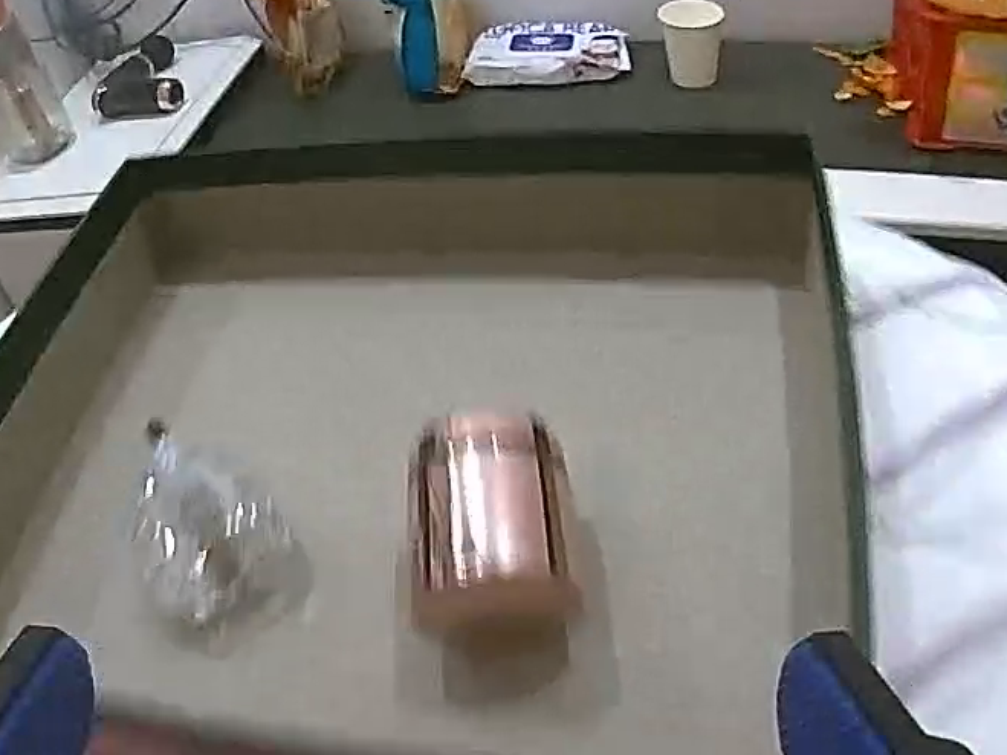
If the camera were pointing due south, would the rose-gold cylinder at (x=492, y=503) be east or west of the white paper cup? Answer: east
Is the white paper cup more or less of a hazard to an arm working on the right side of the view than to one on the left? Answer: more
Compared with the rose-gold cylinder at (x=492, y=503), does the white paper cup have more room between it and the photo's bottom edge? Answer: yes
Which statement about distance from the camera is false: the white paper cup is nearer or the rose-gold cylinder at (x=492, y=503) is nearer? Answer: the white paper cup is nearer
